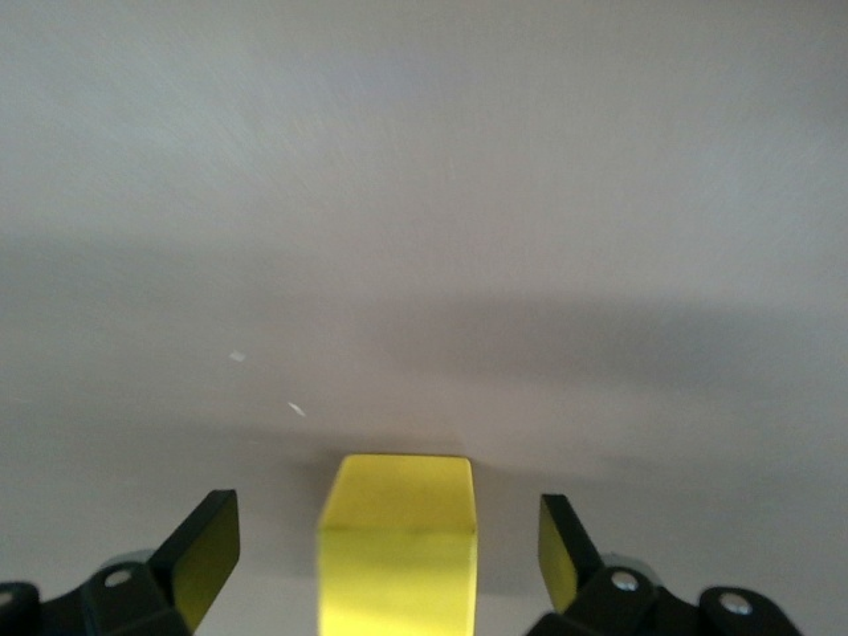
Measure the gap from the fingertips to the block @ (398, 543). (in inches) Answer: 0.6 inches.
